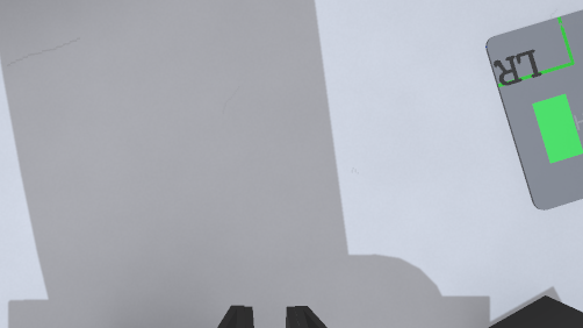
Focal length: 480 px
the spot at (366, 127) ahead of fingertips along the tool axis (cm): 2
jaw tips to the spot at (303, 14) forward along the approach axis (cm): 3
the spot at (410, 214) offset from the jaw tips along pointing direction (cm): 2
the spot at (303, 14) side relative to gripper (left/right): right
